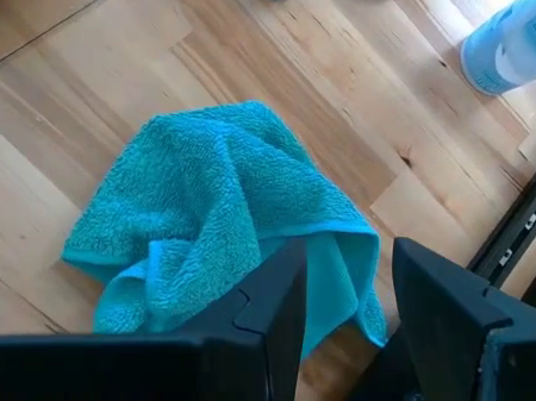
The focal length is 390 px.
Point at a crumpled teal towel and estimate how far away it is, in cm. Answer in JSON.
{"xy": [217, 211], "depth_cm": 20.4}
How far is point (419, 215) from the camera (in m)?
0.290
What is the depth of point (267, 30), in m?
0.271
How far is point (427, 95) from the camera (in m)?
0.305
